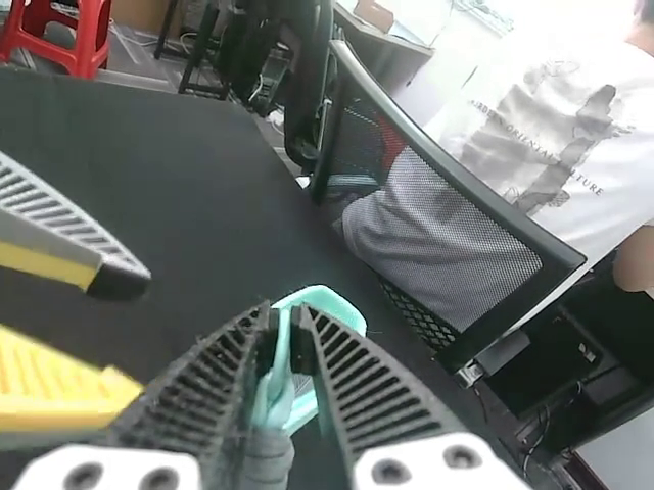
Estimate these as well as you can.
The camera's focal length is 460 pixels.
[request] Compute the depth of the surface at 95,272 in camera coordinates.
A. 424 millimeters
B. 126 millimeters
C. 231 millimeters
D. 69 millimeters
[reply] B. 126 millimeters
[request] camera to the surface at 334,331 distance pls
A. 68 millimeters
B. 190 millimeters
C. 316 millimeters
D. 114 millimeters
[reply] D. 114 millimeters
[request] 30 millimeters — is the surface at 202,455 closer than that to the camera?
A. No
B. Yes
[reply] A. No
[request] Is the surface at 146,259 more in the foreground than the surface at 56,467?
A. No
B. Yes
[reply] A. No
